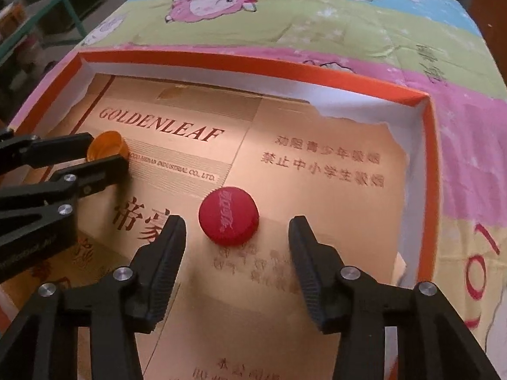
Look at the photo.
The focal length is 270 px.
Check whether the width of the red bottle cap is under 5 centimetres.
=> yes
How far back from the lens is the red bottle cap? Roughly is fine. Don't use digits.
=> thirteen centimetres
